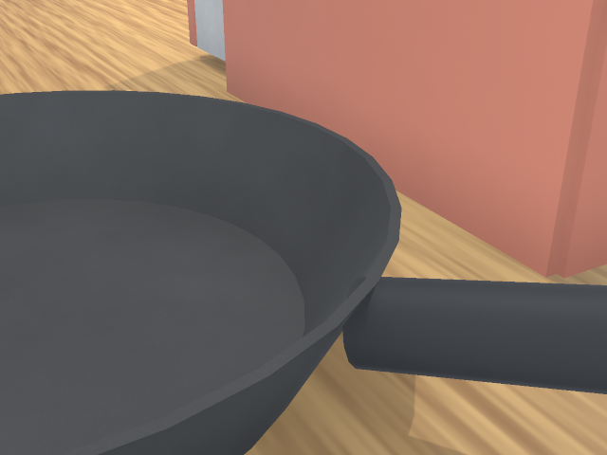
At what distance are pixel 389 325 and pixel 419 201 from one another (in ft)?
0.54

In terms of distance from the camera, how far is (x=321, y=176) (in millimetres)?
251

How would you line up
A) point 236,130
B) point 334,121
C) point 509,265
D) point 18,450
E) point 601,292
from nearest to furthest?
point 601,292, point 18,450, point 509,265, point 236,130, point 334,121

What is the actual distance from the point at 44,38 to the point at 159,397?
563 millimetres

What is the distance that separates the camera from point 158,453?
0.12m

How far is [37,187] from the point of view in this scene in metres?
0.30

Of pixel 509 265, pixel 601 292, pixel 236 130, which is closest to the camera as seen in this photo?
pixel 601 292

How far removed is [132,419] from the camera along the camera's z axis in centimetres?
17.8

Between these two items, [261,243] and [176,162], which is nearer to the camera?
[261,243]

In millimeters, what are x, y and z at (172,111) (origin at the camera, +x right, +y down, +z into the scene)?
(-57, -50, 302)

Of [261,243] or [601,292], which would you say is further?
[261,243]

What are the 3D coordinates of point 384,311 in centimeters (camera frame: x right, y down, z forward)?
(1.8, 1.8, 15.2)

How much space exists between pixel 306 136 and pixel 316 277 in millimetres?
62

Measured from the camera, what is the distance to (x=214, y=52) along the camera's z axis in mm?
536

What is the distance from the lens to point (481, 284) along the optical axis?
14.9 centimetres

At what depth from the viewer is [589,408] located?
0.19 metres

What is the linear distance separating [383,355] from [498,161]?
0.13 m

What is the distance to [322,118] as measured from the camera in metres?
0.37

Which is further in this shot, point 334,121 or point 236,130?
point 334,121

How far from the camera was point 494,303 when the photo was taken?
143 mm

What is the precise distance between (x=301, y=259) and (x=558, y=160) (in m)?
0.09

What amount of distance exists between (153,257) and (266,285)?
0.05 meters

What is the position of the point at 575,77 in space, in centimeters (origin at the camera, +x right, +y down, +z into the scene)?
(8.6, -4.7, 22.1)
